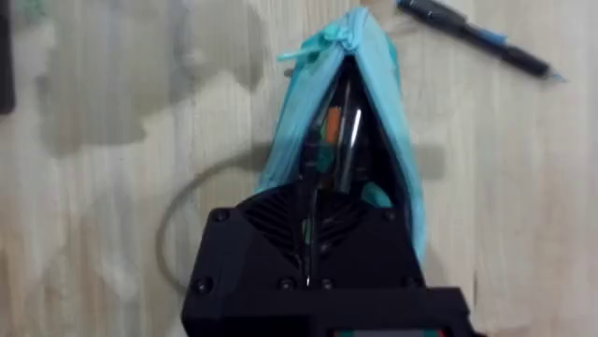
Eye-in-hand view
Q1. So how far is the bag at (294, 140) from the black pen at (476, 37)? Reply in plain English.
A1. Taking depth into account, the bag at (294, 140) and the black pen at (476, 37) are 7.1 in apart.

Q2. Verify: the black pen at (476, 37) has smaller depth from the camera than the bag at (294, 140). True or false?
A2. False

Q3. How distant is pixel (258, 263) from pixel (72, 15)? Reply in plain English.
A3. distance from pixel (72, 15) to pixel (258, 263) is roughly 10.6 in

Q4. What distance separates pixel (119, 113) from pixel (412, 78)? Reply in plain English.
A4. The distance from pixel (119, 113) to pixel (412, 78) is 9.4 in.

Q5. Does the camera see pixel (253, 43) at a greater distance than pixel (258, 263)? True or false?
A5. True

Q6. I want to know how far pixel (72, 15) is from the camera. Reply in plain English.
A6. From the lens, pixel (72, 15) is about 10.8 in away.

Q7. How far does the camera sit from pixel (119, 113)? Reply in plain English.
A7. In camera coordinates, pixel (119, 113) has a depth of 11.0 in.

